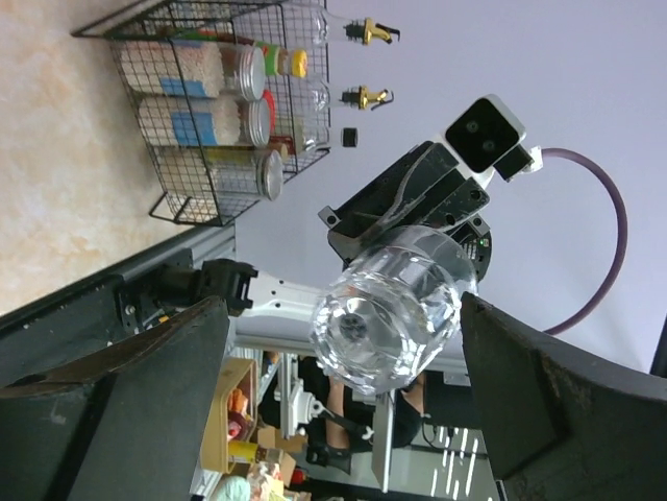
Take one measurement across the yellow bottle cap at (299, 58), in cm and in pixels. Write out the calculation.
Physical size ≈ 3.2 cm
Edges: (299, 49), (299, 76)
Size in the image = 76 - 49 = 27 px
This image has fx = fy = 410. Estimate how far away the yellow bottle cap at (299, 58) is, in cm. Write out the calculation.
Distance = focal length × physical size / size in the image = 410 × 3.2 / 27 = 48.6 cm
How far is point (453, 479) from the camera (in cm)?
467.6
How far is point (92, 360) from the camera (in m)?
0.09
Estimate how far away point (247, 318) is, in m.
0.98
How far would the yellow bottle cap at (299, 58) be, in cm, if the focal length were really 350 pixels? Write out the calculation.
Distance = focal length × physical size / size in the image = 350 × 3.2 / 27 = 41.5 cm
